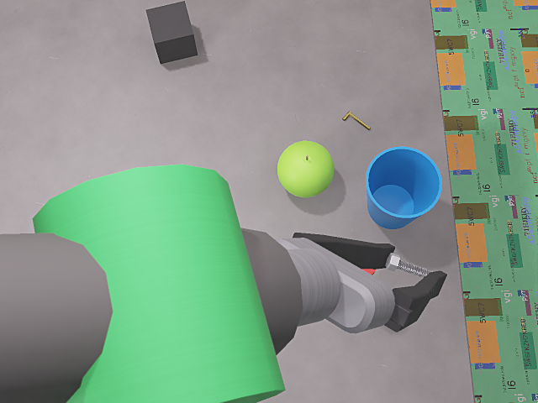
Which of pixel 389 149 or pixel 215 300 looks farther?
pixel 389 149

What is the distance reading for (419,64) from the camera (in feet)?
3.083

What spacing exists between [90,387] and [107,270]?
0.047 m

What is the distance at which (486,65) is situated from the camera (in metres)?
1.732

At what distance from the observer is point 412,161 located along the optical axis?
823 mm

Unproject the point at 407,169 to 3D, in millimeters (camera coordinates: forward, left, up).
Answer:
(841, -166, 39)

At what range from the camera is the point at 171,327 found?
0.279 metres

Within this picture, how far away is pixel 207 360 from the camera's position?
279mm

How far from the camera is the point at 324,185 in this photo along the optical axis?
84.0 centimetres

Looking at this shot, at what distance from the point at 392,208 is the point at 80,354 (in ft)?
2.095

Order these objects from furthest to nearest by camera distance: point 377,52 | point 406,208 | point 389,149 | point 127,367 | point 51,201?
point 377,52
point 406,208
point 389,149
point 51,201
point 127,367

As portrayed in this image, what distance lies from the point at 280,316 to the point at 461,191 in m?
1.355

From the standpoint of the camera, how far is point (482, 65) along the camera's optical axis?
173.2cm

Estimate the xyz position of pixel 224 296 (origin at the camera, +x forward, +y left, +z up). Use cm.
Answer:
(29.5, 1.9, -4.0)

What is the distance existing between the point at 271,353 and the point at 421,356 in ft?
1.788

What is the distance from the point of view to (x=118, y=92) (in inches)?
36.60

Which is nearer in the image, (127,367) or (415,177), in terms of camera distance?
(127,367)

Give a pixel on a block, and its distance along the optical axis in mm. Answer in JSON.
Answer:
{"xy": [171, 32], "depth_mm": 899}
